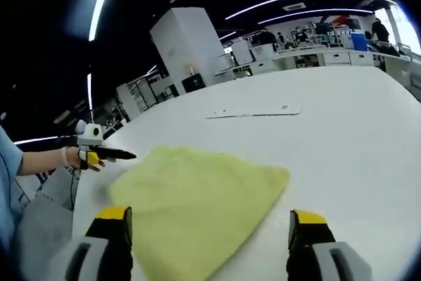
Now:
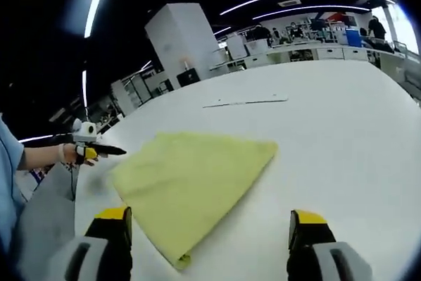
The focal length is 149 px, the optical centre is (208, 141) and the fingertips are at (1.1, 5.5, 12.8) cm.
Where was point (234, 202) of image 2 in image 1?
[240, 243]
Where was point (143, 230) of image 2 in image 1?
[139, 263]
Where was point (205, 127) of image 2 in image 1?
[208, 143]
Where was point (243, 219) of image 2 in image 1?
[250, 255]
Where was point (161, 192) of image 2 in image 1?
[160, 219]
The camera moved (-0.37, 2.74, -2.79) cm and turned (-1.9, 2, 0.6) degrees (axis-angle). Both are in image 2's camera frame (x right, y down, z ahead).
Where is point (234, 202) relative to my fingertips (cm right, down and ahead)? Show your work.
Same point in image 1: (240, 243)
Lens distortion: too large to triangulate
Depth ≈ 15.5 cm
Right of the camera ≈ 2.8 cm
Down from the camera ≈ 6.9 cm
From the fingertips = (right, down, depth) − fingertips = (2.8, 6.9, 15.5) − (1.1, 5.5, 12.8) = (1.7, 1.4, 2.7) cm
Would closing now pinch that exact spot? no
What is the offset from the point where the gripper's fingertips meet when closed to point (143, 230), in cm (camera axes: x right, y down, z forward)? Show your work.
Same point in image 1: (139, 263)
Lens distortion: too large to triangulate
Depth ≈ 16.2 cm
Right of the camera ≈ -8.9 cm
Down from the camera ≈ 12.2 cm
From the fingertips = (right, down, depth) − fingertips = (-8.9, 12.2, 16.2) − (1.1, 5.5, 12.8) = (-10.0, 6.7, 3.4) cm
Would closing now pinch that exact spot? no
